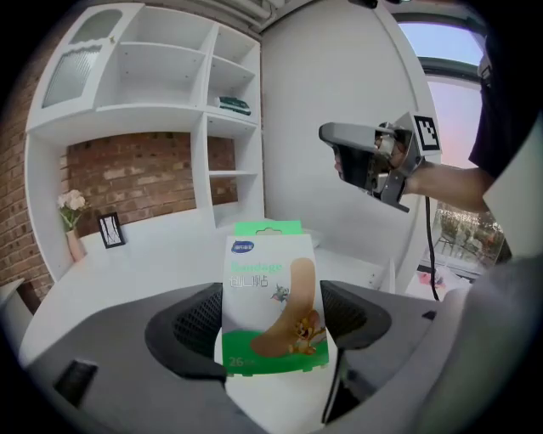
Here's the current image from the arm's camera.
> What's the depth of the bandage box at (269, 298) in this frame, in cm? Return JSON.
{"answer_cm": 7.4}
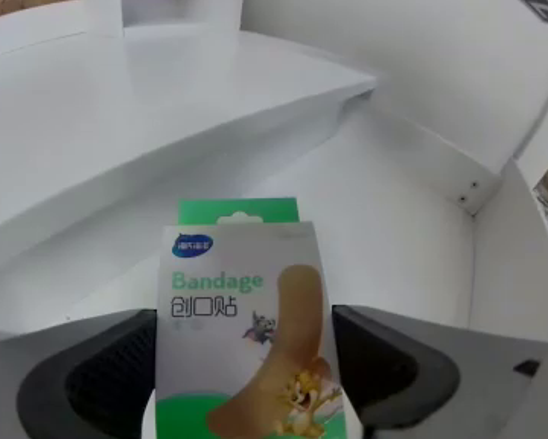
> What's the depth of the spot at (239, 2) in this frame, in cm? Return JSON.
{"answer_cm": 40.4}
